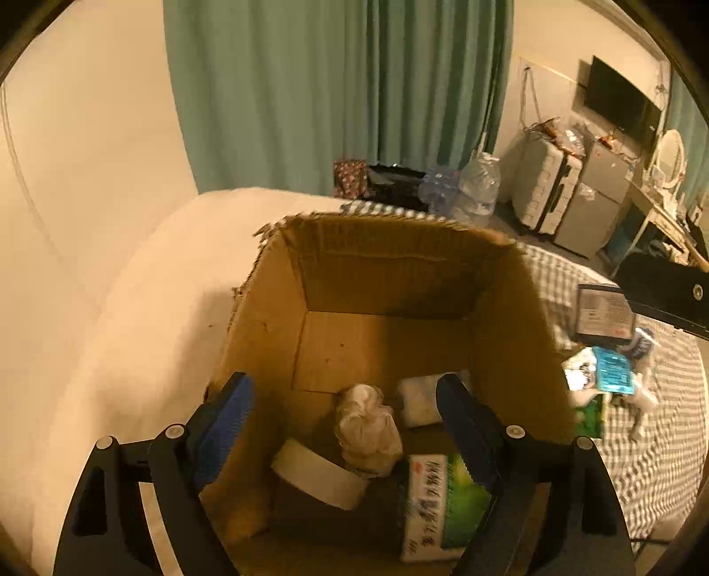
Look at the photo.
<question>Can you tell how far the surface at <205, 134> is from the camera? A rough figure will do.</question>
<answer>52 centimeters</answer>
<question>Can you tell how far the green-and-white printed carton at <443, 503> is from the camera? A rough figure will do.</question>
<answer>14 centimeters</answer>
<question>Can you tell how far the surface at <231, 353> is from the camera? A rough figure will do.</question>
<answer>14 centimeters</answer>
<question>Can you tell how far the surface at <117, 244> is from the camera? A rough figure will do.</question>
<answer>34 centimeters</answer>
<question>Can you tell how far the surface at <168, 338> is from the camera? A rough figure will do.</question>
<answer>30 centimeters</answer>
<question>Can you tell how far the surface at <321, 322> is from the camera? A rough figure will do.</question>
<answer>30 centimeters</answer>
